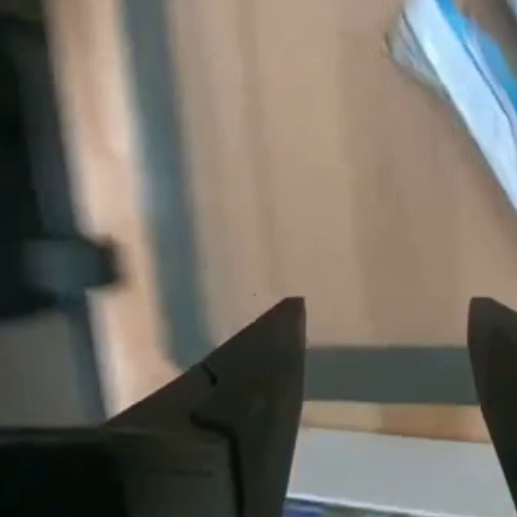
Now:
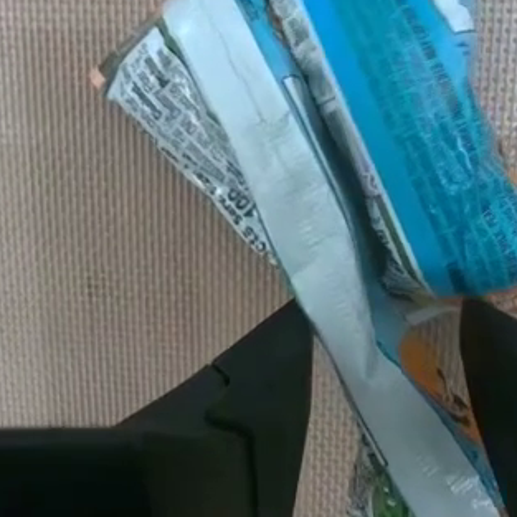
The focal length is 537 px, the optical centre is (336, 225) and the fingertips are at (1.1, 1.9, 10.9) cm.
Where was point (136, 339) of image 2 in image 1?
[408, 195]
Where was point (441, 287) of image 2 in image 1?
out of view
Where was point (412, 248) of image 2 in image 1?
out of view
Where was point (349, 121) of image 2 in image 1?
out of view
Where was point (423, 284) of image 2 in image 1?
out of view
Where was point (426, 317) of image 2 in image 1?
out of view
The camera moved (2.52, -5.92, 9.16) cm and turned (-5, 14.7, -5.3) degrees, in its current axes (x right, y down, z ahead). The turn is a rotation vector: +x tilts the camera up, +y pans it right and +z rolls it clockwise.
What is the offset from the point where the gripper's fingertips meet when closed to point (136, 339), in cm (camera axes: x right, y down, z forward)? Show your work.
Same point in image 1: (408, 195)
Lens distortion: small
With the camera's turn undone = (408, 195) rotated by (5, -14.7, 5.3) degrees = (274, 148)
Shift in y = 148 - 339 = -191 px
Pixels from centre = 148 - 225 = -77 px
Depth = (focal length * move down - pixels from centre * move ahead) / shift = (537 * (-5.92) - (-77) * 9.16) / (-191) = (-3179.04 - (-705.32)) / (-191) = -2473.72 / (-191) = 13.0 cm
Right of the camera = (x - centre x) * depth / focal length = (136 - 336) * 13.0 / 537 = -4.8 cm
Down from the camera = (y - centre y) * depth / focal length = (339 - 225) * 13.0 / 537 = 2.8 cm
From the fingertips = (right, down, depth) - fingertips = (-4.8, 2.8, 13.0) - (1.1, 1.9, 10.9) = (-5.9, 0.9, 2.1) cm
Is that point where the fingertips would close? no
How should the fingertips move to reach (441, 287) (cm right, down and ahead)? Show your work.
Same point in image 1: out of view, so can't triangulate
Depth ~ 10.1 cm
Right of the camera = (x - centre x) * depth / focal length = (441 - 336) * 10.1 / 537 = 2.0 cm
Down from the camera = (y - centre y) * depth / focal length = (287 - 225) * 10.1 / 537 = 1.2 cm
From the fingertips = (right, down, depth) - fingertips = (2.0, 1.2, 10.1) - (1.1, 1.9, 10.9) = (0.9, -0.7, -0.8) cm
Is that point where the fingertips would close? yes
